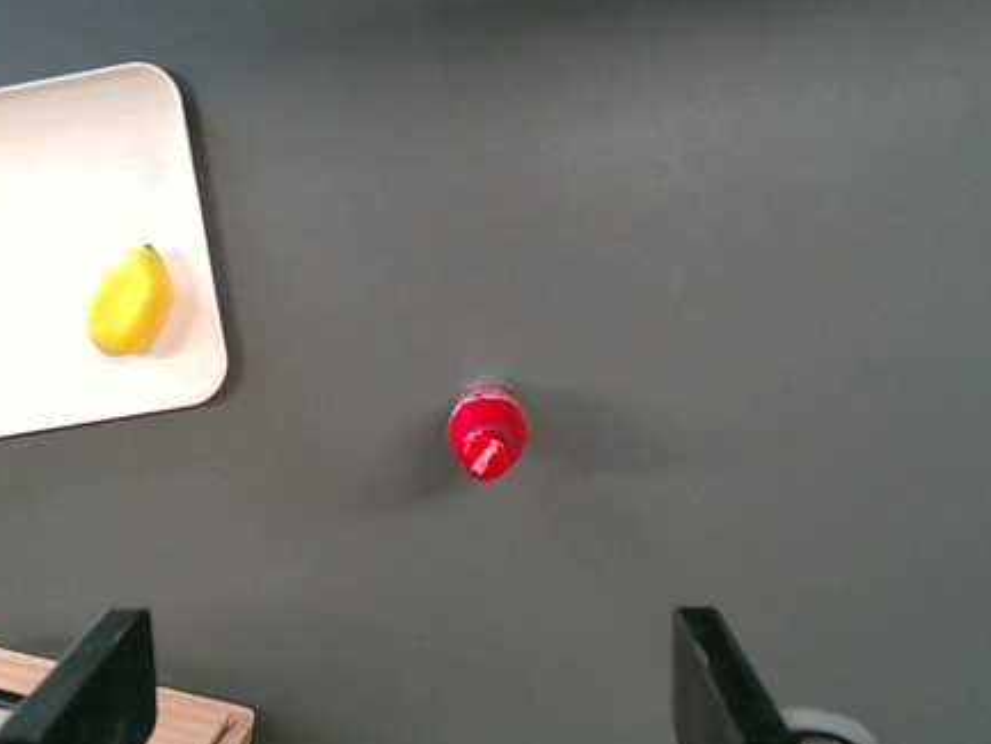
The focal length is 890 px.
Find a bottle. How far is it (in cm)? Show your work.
Position in the image: (486, 422)
Edges: (447, 430), (527, 430)
Span in pixels = 527 - 447 = 80 px
Actual span ≈ 5.4 cm
Distance from the camera = focal length * actual span / span in pixels = 890 * 5.4 / 80 = 60.1 cm
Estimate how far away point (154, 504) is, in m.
0.686
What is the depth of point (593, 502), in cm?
67.6
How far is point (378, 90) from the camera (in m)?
0.667
